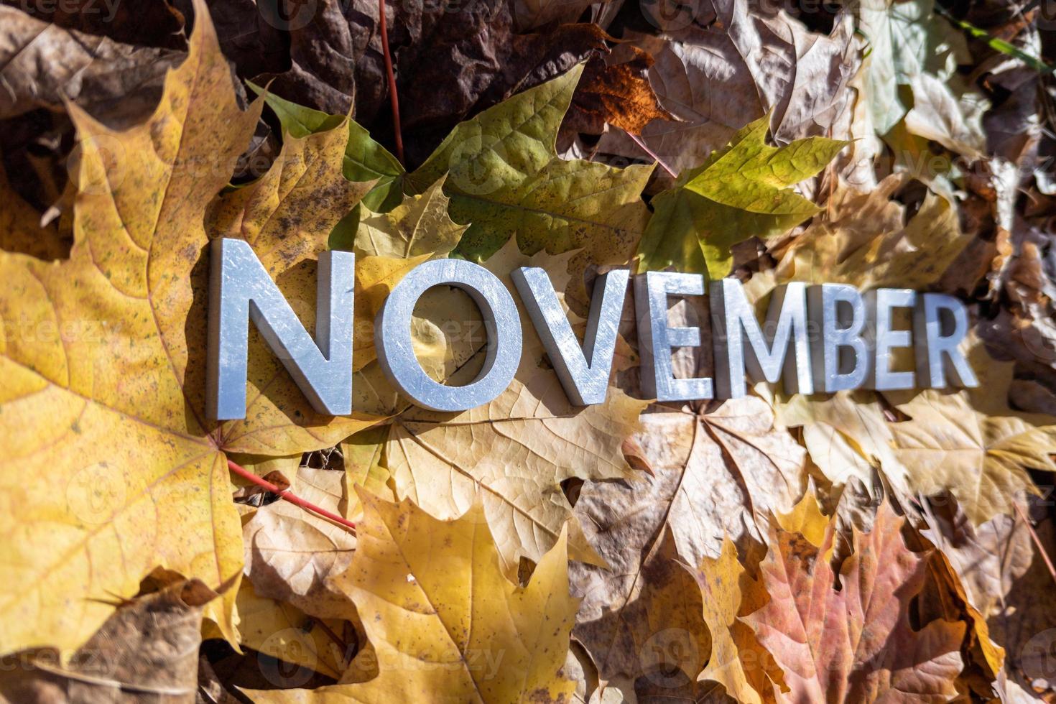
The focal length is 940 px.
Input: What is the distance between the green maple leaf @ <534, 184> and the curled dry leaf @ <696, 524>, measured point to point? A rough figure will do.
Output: 0.13 m
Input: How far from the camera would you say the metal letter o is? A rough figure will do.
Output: 0.30 m
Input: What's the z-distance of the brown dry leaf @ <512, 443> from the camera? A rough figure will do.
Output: 0.30 m
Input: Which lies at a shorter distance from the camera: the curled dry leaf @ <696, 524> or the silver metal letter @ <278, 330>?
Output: the silver metal letter
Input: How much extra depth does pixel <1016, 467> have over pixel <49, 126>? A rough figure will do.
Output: 0.17 m
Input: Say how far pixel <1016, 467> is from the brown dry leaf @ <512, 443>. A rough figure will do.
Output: 0.25 m
